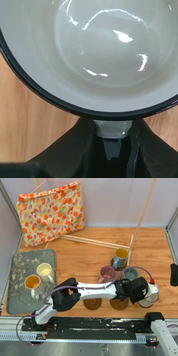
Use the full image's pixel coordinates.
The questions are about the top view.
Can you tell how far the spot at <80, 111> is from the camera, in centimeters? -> About 10.1 centimeters from the camera.
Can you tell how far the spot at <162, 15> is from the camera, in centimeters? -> About 12.5 centimeters from the camera.
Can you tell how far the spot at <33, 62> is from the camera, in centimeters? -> About 11.2 centimeters from the camera.
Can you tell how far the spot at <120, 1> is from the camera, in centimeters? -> About 12.8 centimeters from the camera.
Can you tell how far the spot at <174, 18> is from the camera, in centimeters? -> About 12.3 centimeters from the camera.
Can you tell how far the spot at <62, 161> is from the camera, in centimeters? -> About 7.8 centimeters from the camera.
